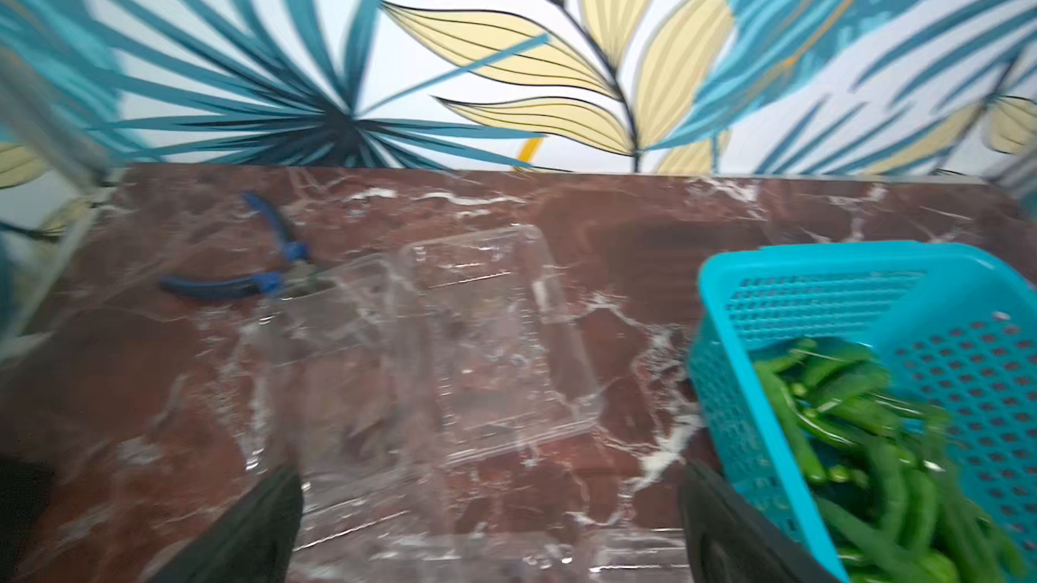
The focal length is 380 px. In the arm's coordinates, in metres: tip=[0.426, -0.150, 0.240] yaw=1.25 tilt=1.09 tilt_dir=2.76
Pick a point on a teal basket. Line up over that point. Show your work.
Teal basket: at (932, 303)
Where the gripper would land: (454, 526)
Gap right in the picture ≈ 0.401 m
Gap up in the picture ≈ 0.148 m
Picture right, in the arm's axes = (cos(yaw), sin(yaw)) = (cos(1.25), sin(1.25)) = (0.315, 0.949)
Picture up, in the arm's axes = (-sin(yaw), cos(yaw)) = (-0.949, 0.315)
Move = gap right × picture right + gap up × picture up = 0.401 × (0.315, 0.949) + 0.148 × (-0.949, 0.315) = (-0.014, 0.427) m
Goal = tip + move = (0.426, -0.150) + (-0.014, 0.427) = (0.412, 0.277) m
Distance to move = √((-0.014)² + 0.427²) = 0.427 m
Lined up to begin with (within 0.02 m)? 0.427 ≥ 0.02, so no
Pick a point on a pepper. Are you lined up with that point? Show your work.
Pepper: at (894, 559)
Where the gripper would land: (454, 526)
Gap right in the picture ≈ 0.254 m
Gap up in the picture ≈ -0.019 m
Picture right, in the arm's axes = (cos(yaw), sin(yaw)) = (cos(1.25), sin(1.25)) = (0.315, 0.949)
Picture up, in the arm's axes = (-sin(yaw), cos(yaw)) = (-0.949, 0.315)
Move = gap right × picture right + gap up × picture up = 0.254 × (0.315, 0.949) + (-0.019) × (-0.949, 0.315) = (0.098, 0.235) m
Goal = tip + move = (0.426, -0.150) + (0.098, 0.235) = (0.524, 0.085) m
Distance to move = √(0.098² + 0.235²) = 0.255 m
Lined up (within 0.02 m)? 0.255 ≥ 0.02, so no
